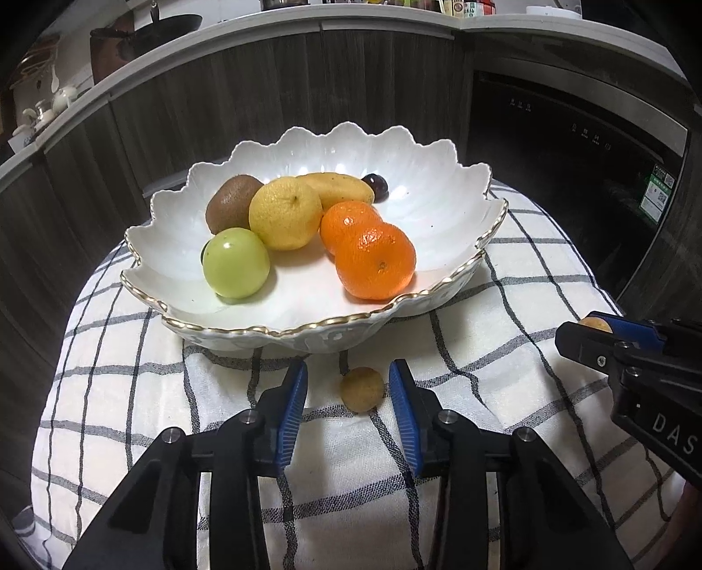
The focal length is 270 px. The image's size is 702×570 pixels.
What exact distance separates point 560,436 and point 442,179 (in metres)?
0.222

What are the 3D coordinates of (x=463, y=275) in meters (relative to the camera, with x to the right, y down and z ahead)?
(0.047, -0.009, 0.102)

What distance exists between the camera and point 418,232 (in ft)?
0.711

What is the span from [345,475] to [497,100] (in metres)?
0.763

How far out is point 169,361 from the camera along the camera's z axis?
0.514ft

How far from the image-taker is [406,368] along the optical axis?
111 millimetres

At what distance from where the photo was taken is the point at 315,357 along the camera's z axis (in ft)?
0.515

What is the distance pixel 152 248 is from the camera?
164 mm

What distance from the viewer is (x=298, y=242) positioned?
0.607 feet

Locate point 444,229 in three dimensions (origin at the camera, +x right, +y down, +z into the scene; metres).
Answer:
(0.078, -0.055, 0.201)

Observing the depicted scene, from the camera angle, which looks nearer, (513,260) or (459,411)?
(459,411)

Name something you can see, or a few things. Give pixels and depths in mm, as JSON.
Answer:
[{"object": "dark plum", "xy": [376, 187], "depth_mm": 246}, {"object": "white cloth", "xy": [504, 280], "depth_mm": 188}, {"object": "green fruit", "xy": [236, 262], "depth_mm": 160}, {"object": "kiwi", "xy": [230, 201], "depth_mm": 198}, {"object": "small tan round fruit", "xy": [363, 389], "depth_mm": 128}, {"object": "white scalloped bowl", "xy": [452, 206], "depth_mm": 201}]

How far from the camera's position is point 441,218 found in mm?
210

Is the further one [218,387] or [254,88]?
[254,88]

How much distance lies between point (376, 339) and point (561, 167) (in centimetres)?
53.4

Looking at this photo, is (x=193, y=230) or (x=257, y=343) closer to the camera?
(x=257, y=343)

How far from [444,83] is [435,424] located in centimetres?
82.6

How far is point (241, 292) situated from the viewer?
6.68 inches
